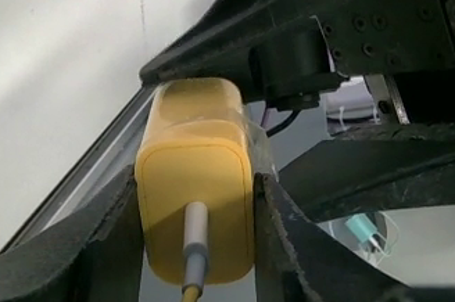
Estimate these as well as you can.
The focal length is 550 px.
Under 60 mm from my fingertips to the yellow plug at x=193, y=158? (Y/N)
Y
